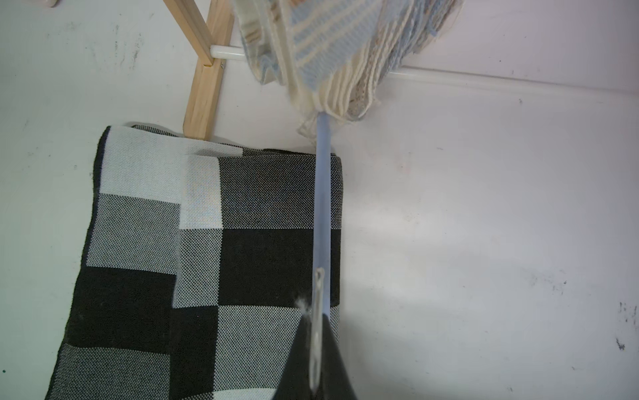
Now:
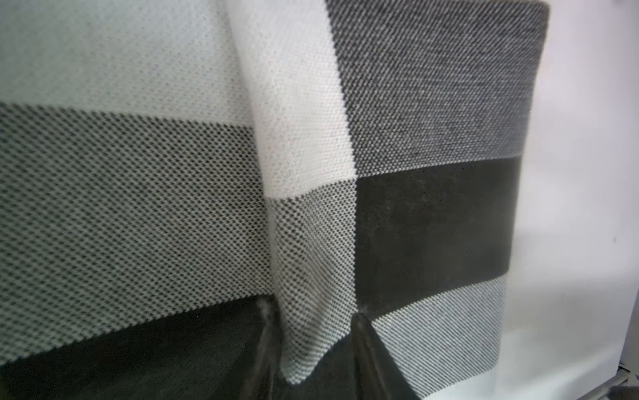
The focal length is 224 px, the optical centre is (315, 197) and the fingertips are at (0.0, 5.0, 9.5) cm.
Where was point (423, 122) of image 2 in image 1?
[263, 207]
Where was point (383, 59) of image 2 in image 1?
[241, 181]
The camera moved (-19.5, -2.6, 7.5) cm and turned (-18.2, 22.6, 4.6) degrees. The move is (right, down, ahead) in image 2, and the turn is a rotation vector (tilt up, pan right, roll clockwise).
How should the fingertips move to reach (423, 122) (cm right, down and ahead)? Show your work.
Match in image 1: (263, 207)
Lens distortion: small
Corrected for the turn = (263, 207) rotated by (18.2, -22.6, -4.6) degrees = (147, 137)
Parallax in x = 147 − 423 = -276 px
Pixels from centre = 147 − 315 = -168 px
Depth = (focal length × move right − pixels from centre × move ahead) / parallax = (224 × (-19.5) − (-168) × 7.5) / (-276) = (-4368 − (-1260)) / (-276) = -3108 / (-276) = 11.3 cm
Right of the camera ≈ 5.4 cm
Down from the camera ≈ -3.5 cm
Offset = (right, down, depth) − fingertips = (5.4, -3.5, 11.3) − (0.0, 5.0, 9.5) = (5.4, -8.5, 1.8) cm
Is that point where the fingertips would close? no
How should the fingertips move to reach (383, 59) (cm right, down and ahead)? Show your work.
Match in image 1: (241, 181)
Lens distortion: small
Corrected for the turn = (241, 181) rotated by (18.2, -22.6, -4.6) degrees = (102, 102)
Parallax in x = 102 − 383 = -281 px
Pixels from centre = 102 − 315 = -213 px
Depth = (focal length × move right − pixels from centre × move ahead) / parallax = (224 × (-19.5) − (-213) × 7.5) / (-281) = (-4368 − (-1597.5)) / (-281) = -2770.5 / (-281) = 9.9 cm
Right of the camera ≈ 3.0 cm
Down from the camera ≈ -5.7 cm
Offset = (right, down, depth) − fingertips = (3.0, -5.7, 9.9) − (0.0, 5.0, 9.5) = (3.0, -10.7, 0.4) cm
Is that point where the fingertips would close? no
